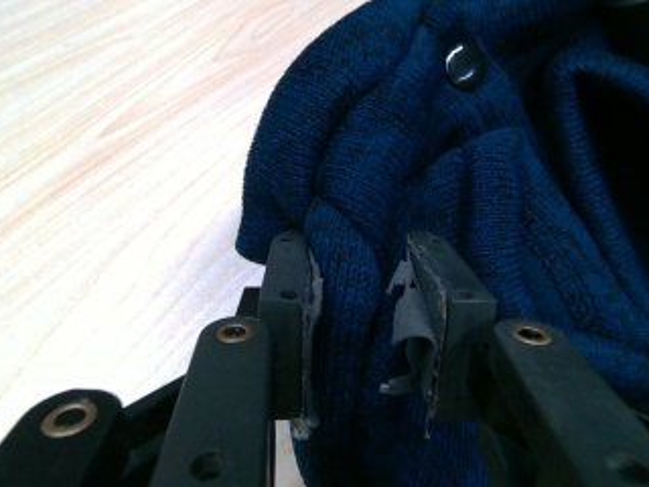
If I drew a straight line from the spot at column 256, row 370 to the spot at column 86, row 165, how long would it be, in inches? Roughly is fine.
about 7 inches
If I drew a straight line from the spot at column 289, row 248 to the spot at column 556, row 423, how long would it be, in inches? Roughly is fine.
about 2 inches
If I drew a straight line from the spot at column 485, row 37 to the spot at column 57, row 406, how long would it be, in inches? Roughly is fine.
about 4 inches
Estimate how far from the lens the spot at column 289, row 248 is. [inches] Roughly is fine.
about 4 inches
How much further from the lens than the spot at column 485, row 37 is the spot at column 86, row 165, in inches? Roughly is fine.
about 4 inches
